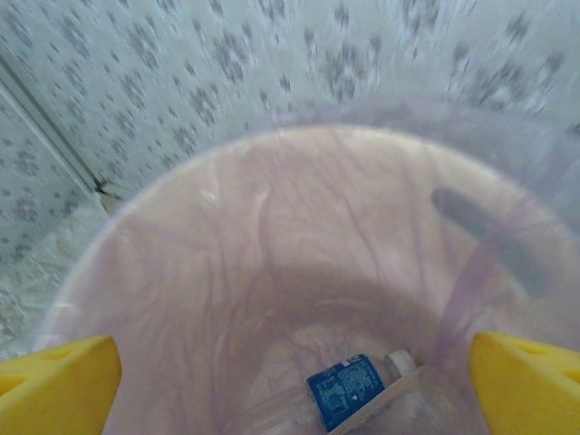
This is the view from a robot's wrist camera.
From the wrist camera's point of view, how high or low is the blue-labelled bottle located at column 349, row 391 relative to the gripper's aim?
9.3 inches down.

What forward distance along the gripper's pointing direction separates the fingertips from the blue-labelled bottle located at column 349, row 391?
6.9 inches.

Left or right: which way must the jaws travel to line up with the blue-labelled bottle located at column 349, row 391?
Right.

